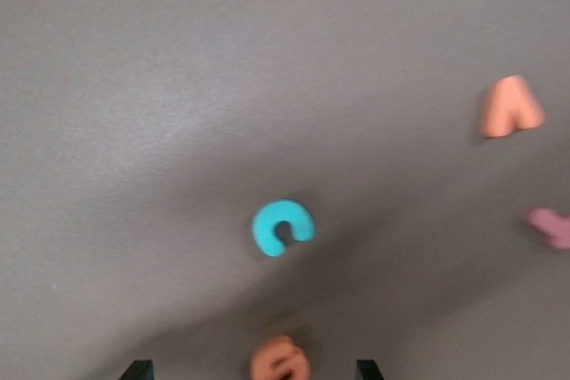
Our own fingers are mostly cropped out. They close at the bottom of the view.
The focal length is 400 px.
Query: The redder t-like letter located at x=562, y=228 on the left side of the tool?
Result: no
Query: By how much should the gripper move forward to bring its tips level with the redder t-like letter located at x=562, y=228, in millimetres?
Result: Roughly 22 mm ahead of the tips.
